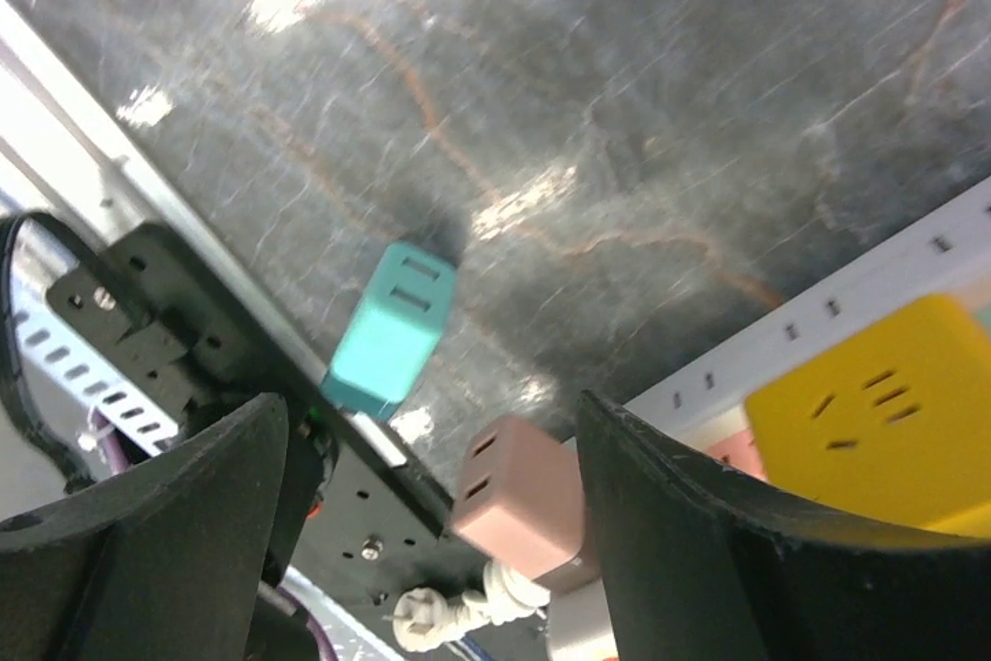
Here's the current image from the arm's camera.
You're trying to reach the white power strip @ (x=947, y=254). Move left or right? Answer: Right
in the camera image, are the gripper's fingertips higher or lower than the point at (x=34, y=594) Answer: Higher
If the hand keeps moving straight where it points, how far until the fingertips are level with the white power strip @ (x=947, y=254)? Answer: Approximately 1.2 in
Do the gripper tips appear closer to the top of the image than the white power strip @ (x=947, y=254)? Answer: No
